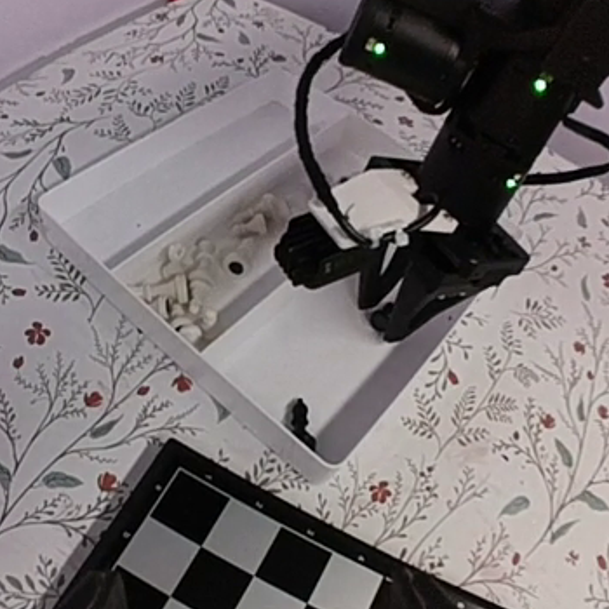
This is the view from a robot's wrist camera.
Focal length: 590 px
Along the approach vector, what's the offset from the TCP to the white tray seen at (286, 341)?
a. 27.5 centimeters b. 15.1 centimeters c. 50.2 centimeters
a.
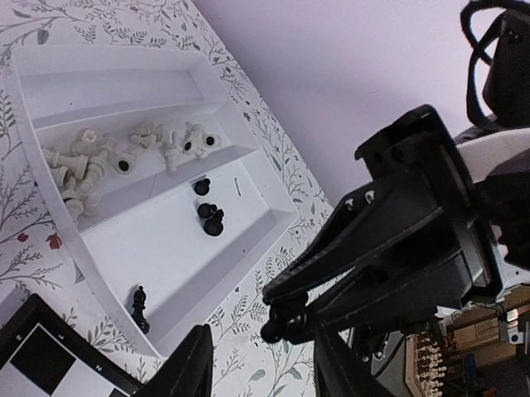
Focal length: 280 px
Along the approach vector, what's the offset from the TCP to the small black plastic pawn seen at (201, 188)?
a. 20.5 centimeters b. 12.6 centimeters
a.
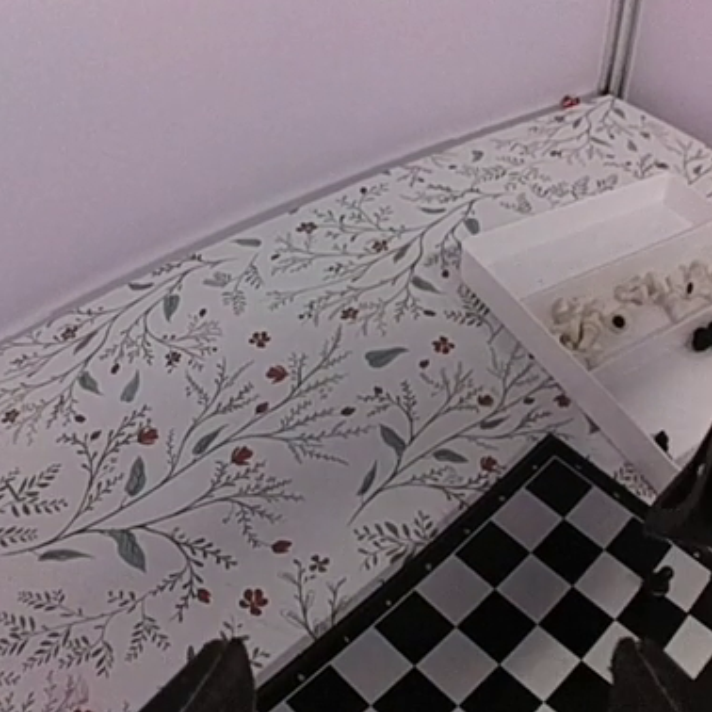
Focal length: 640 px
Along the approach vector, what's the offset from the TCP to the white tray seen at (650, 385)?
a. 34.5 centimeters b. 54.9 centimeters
a.
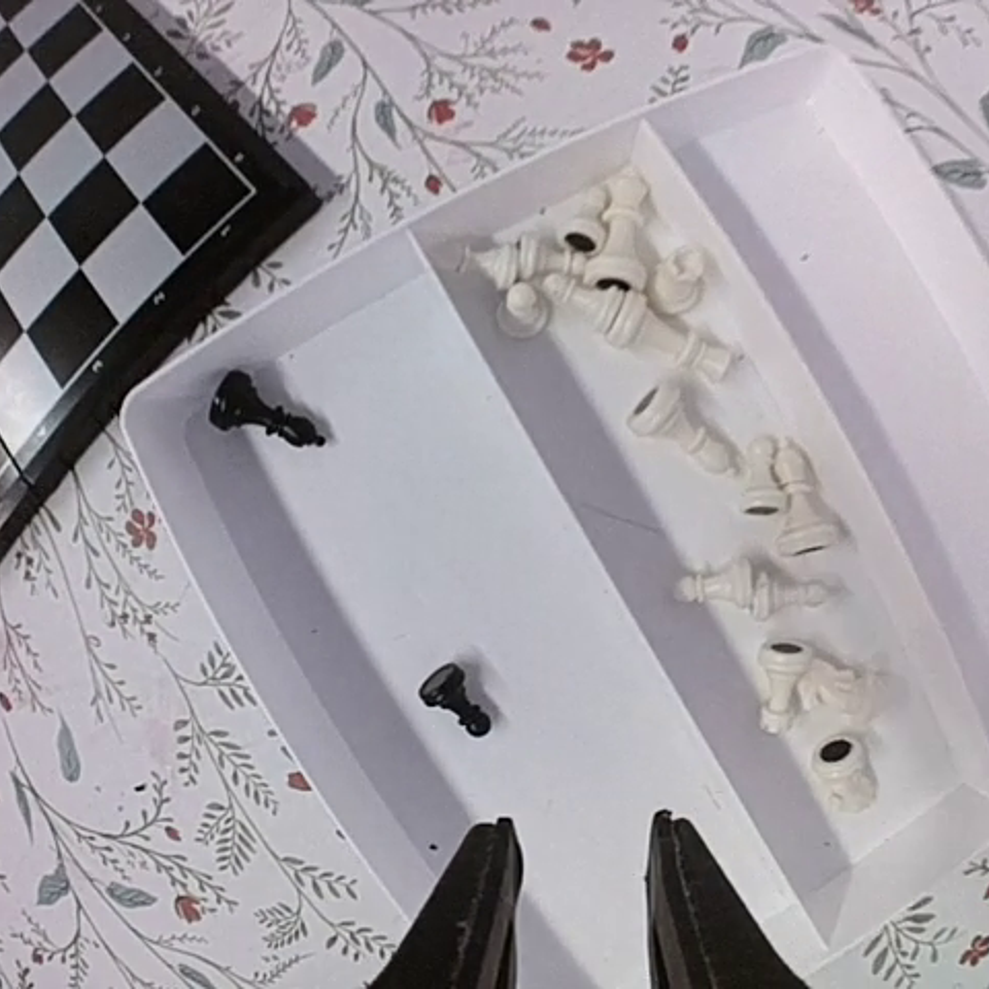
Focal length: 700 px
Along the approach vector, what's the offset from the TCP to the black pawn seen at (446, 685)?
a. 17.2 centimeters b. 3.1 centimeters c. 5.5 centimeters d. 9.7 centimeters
d.
